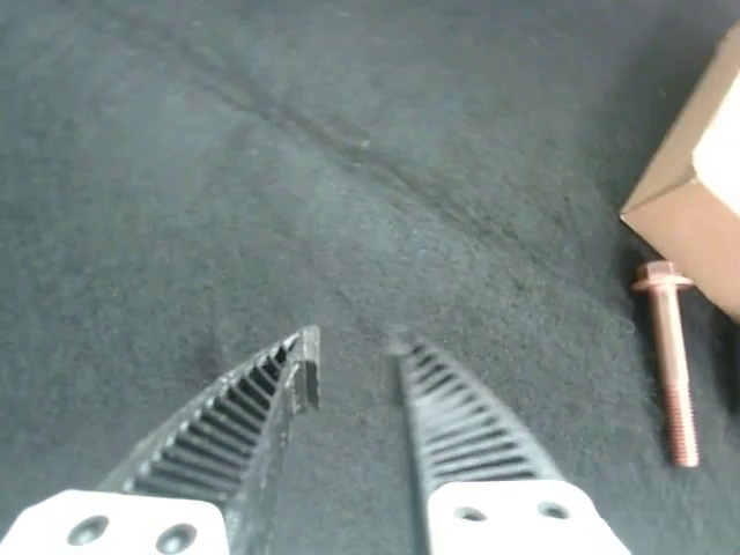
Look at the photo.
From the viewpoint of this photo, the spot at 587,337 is 0.187 m away.
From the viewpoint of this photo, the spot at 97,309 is 0.150 m away.
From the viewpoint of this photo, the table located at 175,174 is 0.167 m away.
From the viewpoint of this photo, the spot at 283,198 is 0.174 m away.
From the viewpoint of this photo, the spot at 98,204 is 0.158 m away.
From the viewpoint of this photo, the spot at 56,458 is 0.136 m away.
